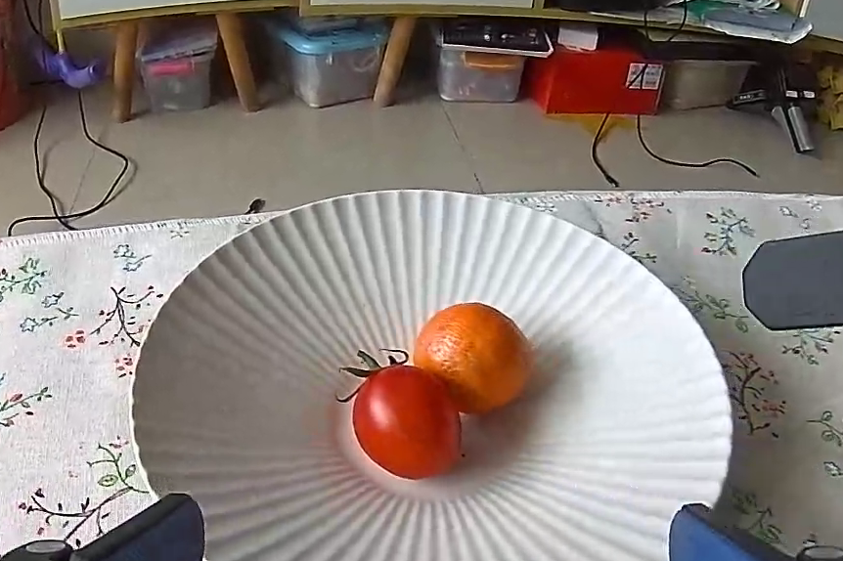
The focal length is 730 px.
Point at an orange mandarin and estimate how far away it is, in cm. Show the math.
Position in the image: (474, 355)
Opposite edges: (434, 313), (519, 398)
Apparent size = √((519 − 434)² + (398 − 313)²) = 120 px
True size ≈ 4.3 cm
Distance from the camera = focal length × true size / apparent size = 730 × 4.3 / 120 = 26.2 cm
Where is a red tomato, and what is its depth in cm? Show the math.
Position in the image: (408, 421)
Opposite edges: (395, 364), (418, 479)
Apparent size = √((418 − 395)² + (479 − 364)²) = 117 px
True size ≈ 3.9 cm
Distance from the camera = focal length × true size / apparent size = 730 × 3.9 / 117 = 24.3 cm
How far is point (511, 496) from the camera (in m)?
0.246
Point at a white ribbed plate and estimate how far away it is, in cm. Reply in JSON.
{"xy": [284, 294], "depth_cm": 28.9}
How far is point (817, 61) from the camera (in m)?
1.276
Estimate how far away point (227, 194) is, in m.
0.972
